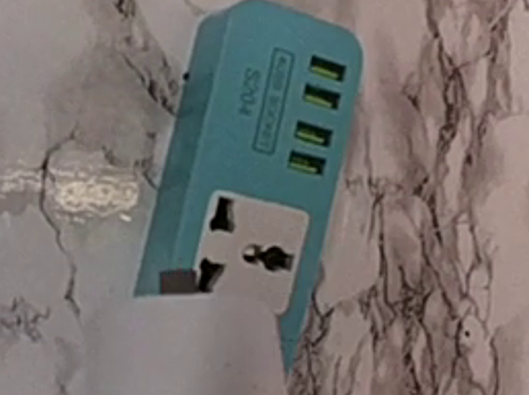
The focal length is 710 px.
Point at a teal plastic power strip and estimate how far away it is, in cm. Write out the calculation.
Pixel: (253, 168)
Edge pixels: (169, 155), (332, 195)
Apparent size = √((332 − 169)² + (195 − 155)²) = 168 px
Actual size ≈ 5.4 cm
Distance from the camera = focal length × actual size ÷ apparent size = 710 × 5.4 ÷ 168 = 22.8 cm
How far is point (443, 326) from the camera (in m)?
0.276
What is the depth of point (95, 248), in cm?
23.4
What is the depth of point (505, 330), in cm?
28.6
